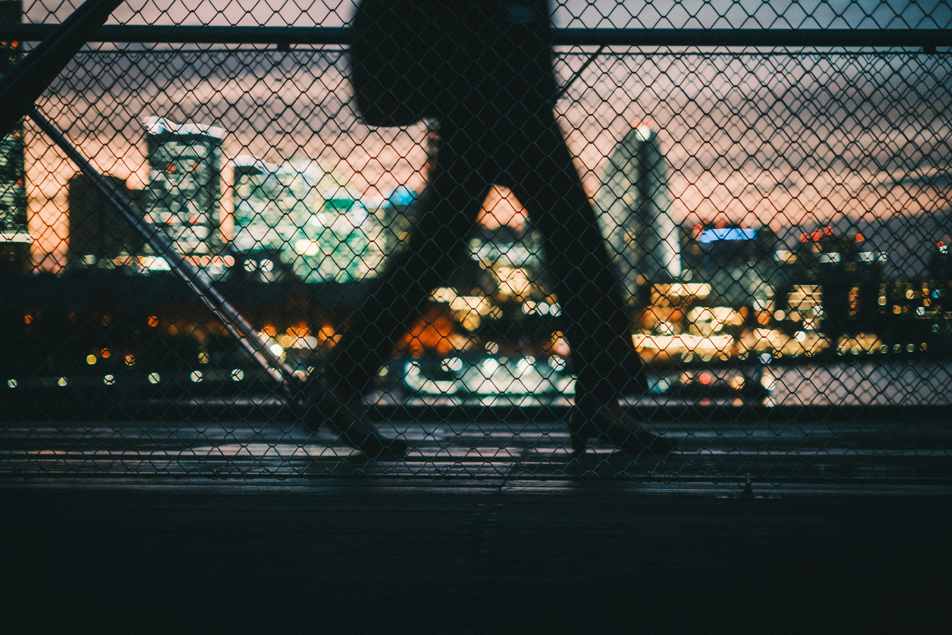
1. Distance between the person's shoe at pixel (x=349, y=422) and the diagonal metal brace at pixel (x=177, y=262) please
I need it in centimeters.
roughly 56.9 cm
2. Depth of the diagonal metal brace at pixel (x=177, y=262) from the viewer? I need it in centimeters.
roughly 172.2 cm
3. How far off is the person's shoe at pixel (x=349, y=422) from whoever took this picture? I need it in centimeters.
roughly 179.6 cm
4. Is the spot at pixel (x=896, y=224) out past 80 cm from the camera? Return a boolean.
true
